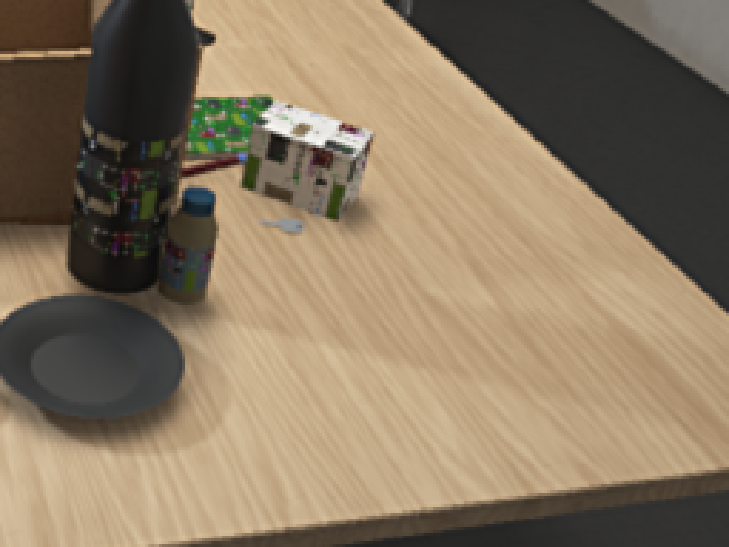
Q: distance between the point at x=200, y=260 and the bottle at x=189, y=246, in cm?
1.9 centimetres
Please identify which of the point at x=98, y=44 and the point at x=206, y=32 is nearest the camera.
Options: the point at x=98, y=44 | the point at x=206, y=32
the point at x=98, y=44
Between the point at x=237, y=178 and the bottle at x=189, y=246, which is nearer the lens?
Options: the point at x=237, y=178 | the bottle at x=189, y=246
the bottle at x=189, y=246
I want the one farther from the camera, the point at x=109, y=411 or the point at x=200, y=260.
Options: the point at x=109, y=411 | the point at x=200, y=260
the point at x=200, y=260
